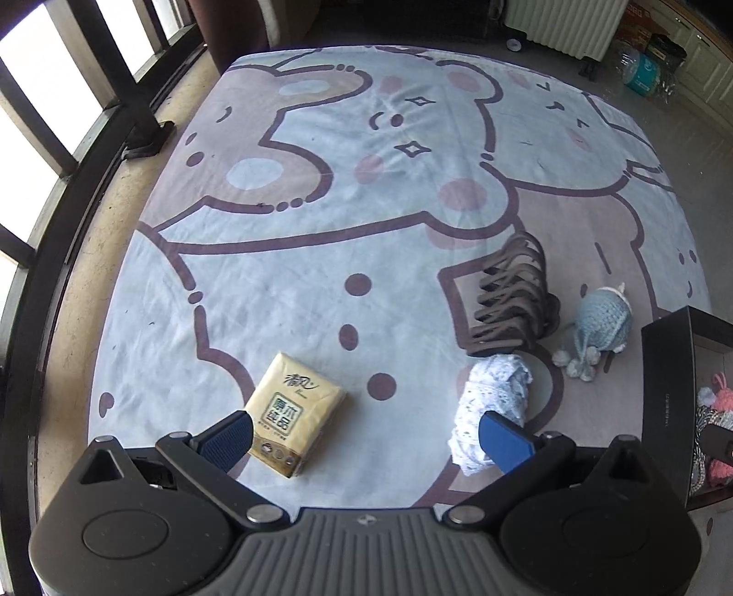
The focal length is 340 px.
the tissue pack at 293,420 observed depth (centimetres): 21.9
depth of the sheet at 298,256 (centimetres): 28.2
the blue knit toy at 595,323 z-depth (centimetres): 22.7
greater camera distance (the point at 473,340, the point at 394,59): point at 394,59
